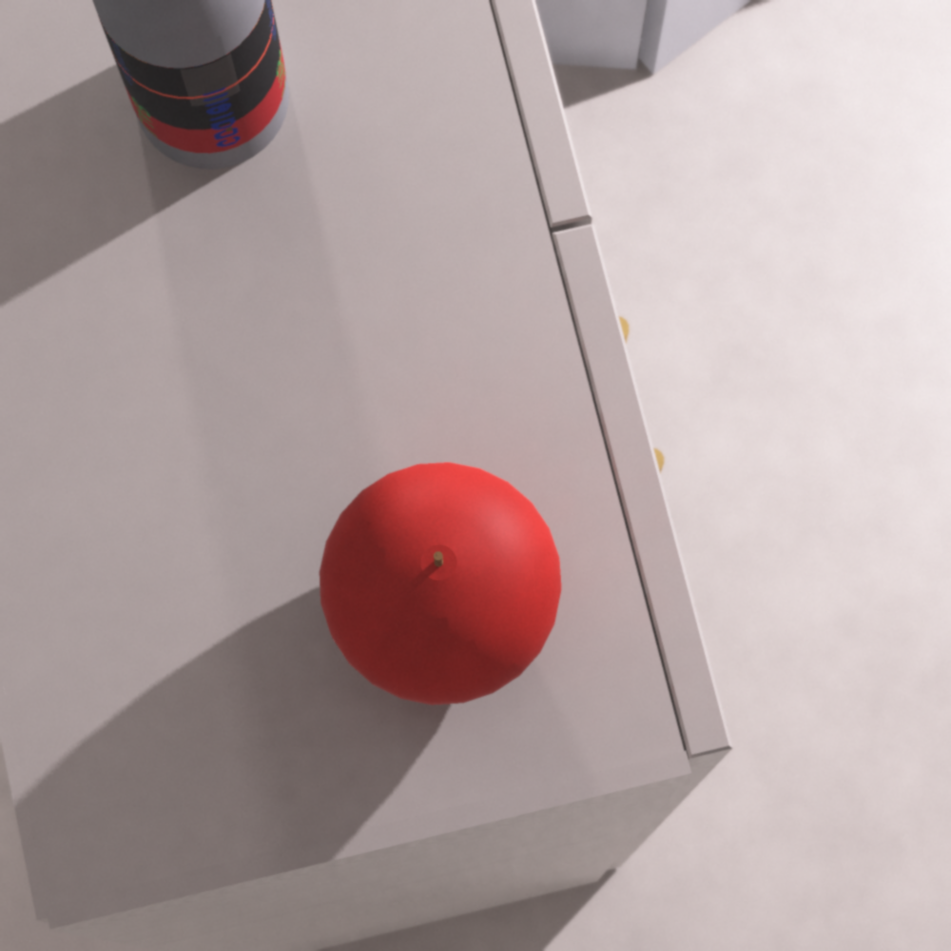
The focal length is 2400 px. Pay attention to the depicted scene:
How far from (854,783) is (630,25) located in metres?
0.450

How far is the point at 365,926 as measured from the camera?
1202mm

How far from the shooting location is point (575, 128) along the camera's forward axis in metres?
1.436

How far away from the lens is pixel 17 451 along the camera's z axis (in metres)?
0.765

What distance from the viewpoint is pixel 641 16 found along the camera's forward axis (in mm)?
1368

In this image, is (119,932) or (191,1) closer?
(191,1)

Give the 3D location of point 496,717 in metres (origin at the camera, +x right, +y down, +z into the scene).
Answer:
(0.007, 0.075, 0.746)

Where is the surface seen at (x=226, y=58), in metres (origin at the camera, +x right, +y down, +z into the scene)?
(-0.073, -0.122, 0.705)

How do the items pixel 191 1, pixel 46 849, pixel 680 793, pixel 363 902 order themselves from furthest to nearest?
1. pixel 363 902
2. pixel 680 793
3. pixel 46 849
4. pixel 191 1

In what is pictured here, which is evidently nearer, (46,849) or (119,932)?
(46,849)

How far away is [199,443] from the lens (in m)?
0.766

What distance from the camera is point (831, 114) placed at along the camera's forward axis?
1437 mm

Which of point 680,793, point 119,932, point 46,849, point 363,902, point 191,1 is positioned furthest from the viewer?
point 363,902

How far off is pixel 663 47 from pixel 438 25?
2.064ft

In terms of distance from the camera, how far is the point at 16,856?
134.2cm

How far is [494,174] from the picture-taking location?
30.92 inches

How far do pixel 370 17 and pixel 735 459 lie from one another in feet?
2.093

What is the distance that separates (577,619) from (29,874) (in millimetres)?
186

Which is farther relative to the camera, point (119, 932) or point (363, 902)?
point (363, 902)

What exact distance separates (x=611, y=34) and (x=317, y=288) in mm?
662

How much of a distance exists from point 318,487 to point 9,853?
2.134ft

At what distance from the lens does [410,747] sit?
2.442 ft

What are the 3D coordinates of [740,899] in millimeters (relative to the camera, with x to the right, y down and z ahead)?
(147, 235, 1336)
